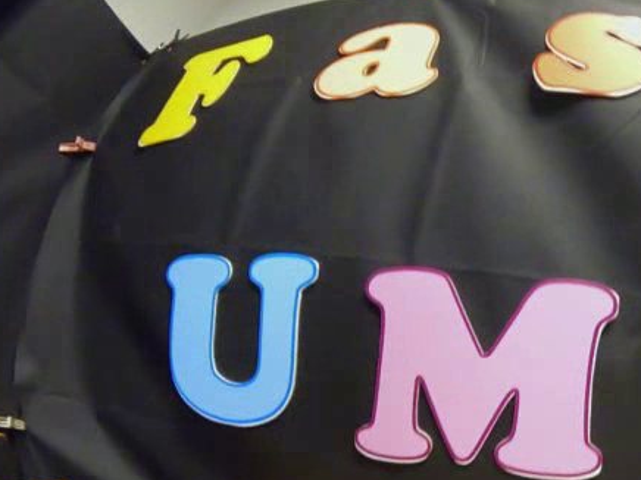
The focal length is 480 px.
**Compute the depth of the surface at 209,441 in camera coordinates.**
About 793 millimeters.

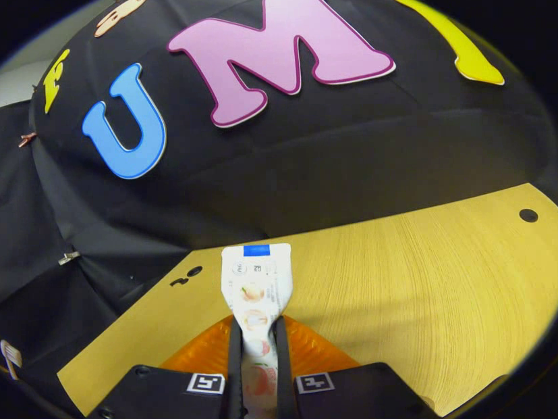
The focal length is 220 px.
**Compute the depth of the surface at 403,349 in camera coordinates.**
About 160 millimeters.

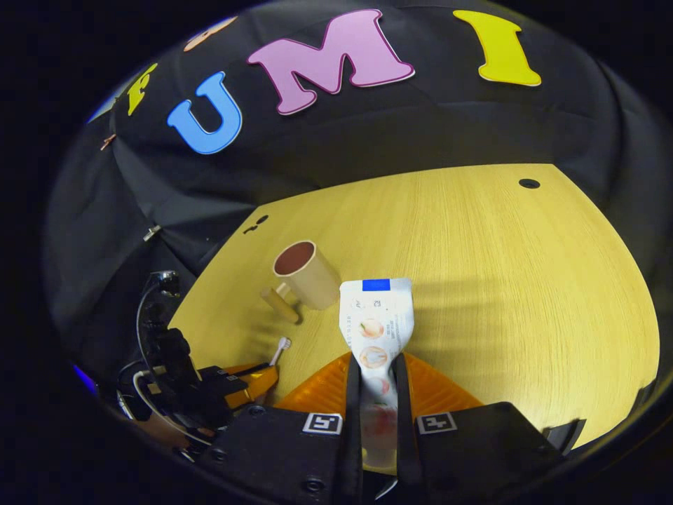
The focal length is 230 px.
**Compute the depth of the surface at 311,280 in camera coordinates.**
About 336 millimeters.

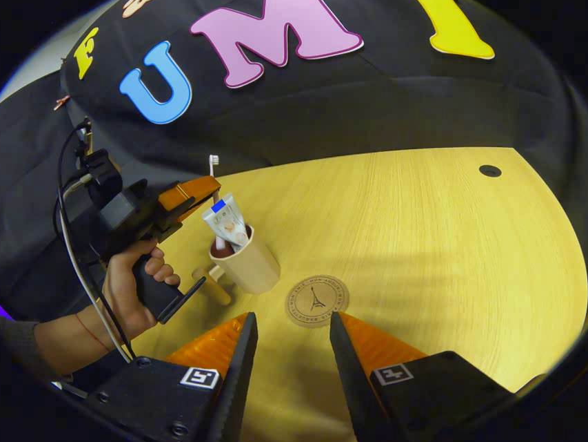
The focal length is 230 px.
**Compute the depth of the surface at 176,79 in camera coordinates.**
About 464 millimeters.

